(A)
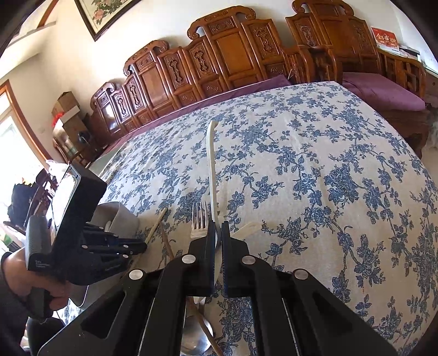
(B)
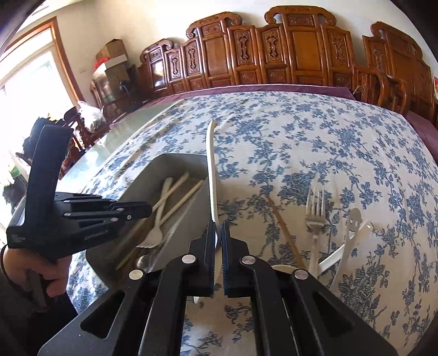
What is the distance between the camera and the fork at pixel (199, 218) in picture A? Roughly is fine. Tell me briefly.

10 inches or so.

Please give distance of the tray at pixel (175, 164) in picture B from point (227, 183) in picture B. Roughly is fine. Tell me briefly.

Close to 4 inches.

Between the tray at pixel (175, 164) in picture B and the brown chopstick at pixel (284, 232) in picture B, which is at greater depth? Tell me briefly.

Farther: the tray

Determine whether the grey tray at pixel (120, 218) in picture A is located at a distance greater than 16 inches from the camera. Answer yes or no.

No

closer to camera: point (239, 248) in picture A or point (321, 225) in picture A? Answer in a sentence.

The closer one is point (239, 248) in picture A.

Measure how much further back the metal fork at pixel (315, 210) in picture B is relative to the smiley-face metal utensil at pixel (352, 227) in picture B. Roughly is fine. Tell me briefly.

Roughly 2 inches.

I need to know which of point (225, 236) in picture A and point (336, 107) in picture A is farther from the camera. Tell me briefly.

Looks like point (336, 107) in picture A.

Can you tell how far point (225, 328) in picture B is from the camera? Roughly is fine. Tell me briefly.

Around 5 inches.

